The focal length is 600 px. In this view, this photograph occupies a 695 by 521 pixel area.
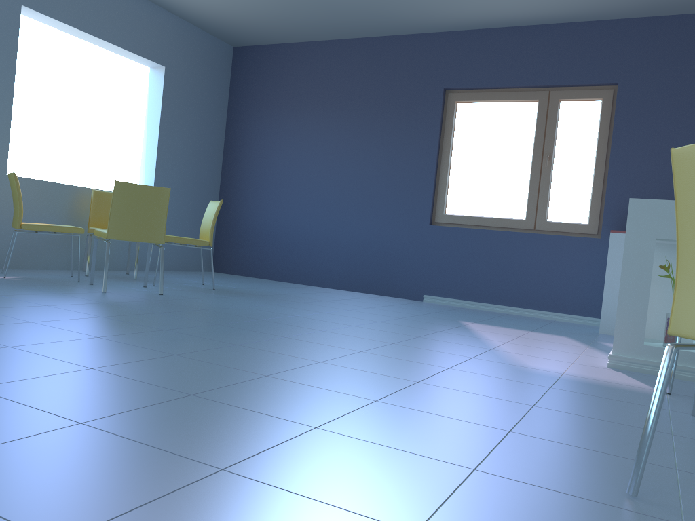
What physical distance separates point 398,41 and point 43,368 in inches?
192

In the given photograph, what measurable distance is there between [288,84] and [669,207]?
4.43 meters

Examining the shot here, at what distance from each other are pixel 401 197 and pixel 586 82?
185cm

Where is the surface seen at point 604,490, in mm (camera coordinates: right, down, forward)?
(523, 469, 1226)

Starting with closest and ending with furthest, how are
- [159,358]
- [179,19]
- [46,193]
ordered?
[159,358] < [46,193] < [179,19]

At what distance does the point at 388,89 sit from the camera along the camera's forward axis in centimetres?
579

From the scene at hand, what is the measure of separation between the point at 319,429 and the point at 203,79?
18.2 feet

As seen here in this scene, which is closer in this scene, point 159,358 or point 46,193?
point 159,358

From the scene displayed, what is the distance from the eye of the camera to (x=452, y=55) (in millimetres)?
5510

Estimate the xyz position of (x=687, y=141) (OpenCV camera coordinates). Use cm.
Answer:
(262, -92, 464)

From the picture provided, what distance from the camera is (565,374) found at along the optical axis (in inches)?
99.0

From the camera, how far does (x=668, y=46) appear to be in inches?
186

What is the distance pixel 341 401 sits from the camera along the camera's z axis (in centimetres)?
172

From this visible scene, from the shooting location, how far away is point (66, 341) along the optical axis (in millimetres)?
2152

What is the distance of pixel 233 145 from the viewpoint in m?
6.62

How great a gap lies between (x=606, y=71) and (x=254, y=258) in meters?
3.79

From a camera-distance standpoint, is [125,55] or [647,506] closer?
[647,506]

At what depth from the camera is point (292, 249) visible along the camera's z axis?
6239 mm

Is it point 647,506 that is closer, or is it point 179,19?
point 647,506

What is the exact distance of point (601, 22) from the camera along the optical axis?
494 cm

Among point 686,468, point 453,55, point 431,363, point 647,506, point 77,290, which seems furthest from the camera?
point 453,55

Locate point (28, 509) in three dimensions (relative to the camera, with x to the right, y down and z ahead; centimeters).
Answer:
(-48, 37, 90)

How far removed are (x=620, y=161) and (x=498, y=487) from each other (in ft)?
14.1
